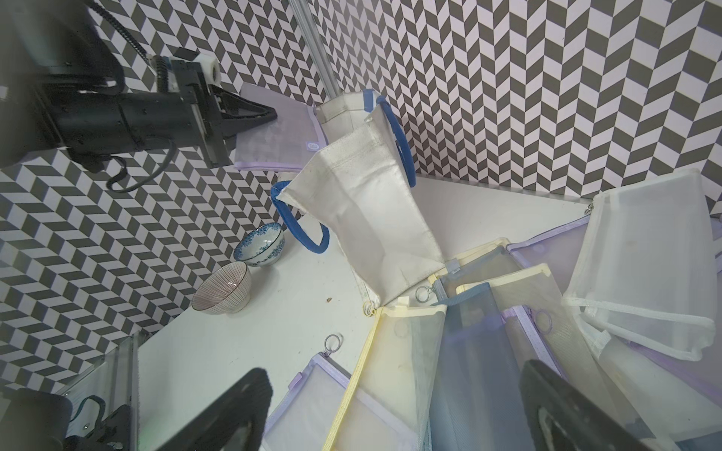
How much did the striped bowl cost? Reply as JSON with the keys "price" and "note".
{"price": null, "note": "The photo doesn't show what the bowl cost, so I can't tell."}
Work out which of the lilac pencil pouch seen at column 276, row 144 and the point at column 156, row 387 is closer to the camera.
The lilac pencil pouch seen at column 276, row 144.
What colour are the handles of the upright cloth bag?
Blue
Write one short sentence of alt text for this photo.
A robot gripper holds a translucent pouch beside an upright bag on a white table strewn with more pouches.
